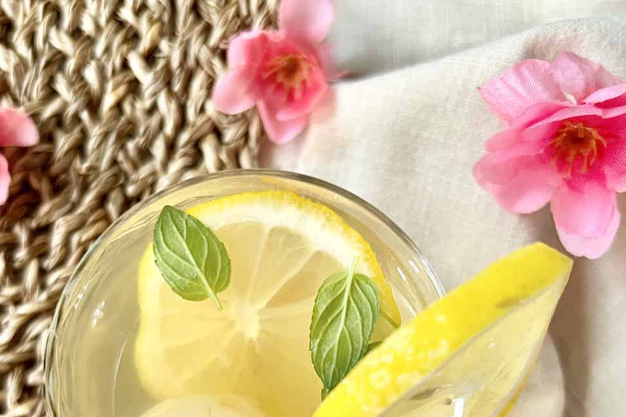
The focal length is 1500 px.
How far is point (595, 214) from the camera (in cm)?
31.1
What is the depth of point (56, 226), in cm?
31.8
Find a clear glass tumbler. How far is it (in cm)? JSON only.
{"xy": [122, 397], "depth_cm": 30.3}
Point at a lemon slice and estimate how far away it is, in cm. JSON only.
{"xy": [439, 366], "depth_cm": 25.0}
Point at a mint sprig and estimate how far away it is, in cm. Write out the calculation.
Location: (343, 325)
Opposite edges: (324, 399), (354, 267)
Size in pixels = √((354 - 324)² + (399 - 267)²) = 135 px
Actual size ≈ 2.5 cm
Distance from the camera = focal length · actual size / size in pixels = 1500 · 2.5 / 135 = 27.8 cm
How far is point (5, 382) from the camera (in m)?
0.317
